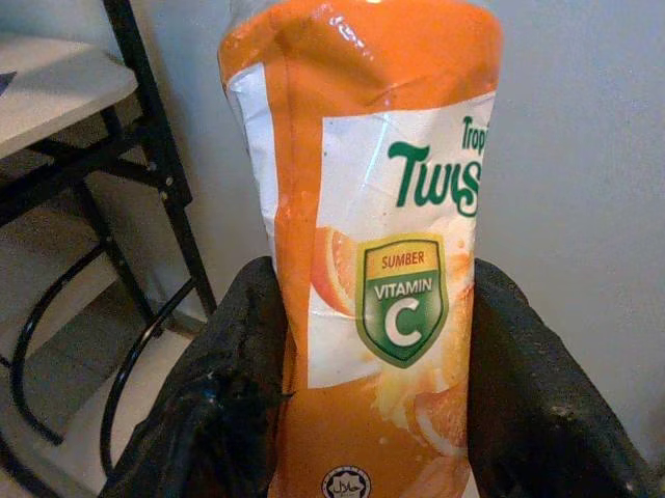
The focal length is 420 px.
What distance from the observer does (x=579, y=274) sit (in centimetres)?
46.6

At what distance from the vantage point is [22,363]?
0.657 meters

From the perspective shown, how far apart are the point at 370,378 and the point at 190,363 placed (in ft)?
0.093

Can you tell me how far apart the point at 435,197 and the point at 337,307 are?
0.93 inches

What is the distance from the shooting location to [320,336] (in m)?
0.069

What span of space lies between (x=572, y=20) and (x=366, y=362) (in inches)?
14.67

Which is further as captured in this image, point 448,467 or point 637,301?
point 637,301

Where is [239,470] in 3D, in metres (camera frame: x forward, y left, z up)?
(0.061, 0.013, -0.033)

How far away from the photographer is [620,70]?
13.19 inches

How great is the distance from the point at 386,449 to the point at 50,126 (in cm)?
46.0

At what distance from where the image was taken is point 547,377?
0.197 feet

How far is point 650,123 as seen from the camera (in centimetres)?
35.0

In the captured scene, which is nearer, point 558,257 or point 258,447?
point 258,447

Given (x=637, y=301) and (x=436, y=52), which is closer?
(x=436, y=52)

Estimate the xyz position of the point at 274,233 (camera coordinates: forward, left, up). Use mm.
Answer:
(71, 10, 2)

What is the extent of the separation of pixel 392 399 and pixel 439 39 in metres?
0.058

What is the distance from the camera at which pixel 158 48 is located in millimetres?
530

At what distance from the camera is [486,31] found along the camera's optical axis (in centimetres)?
6.7

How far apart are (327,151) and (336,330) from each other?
0.093 ft

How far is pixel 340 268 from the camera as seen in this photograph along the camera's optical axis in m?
0.066

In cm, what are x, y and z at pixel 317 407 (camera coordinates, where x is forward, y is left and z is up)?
(7.0, 0.2, -2.7)
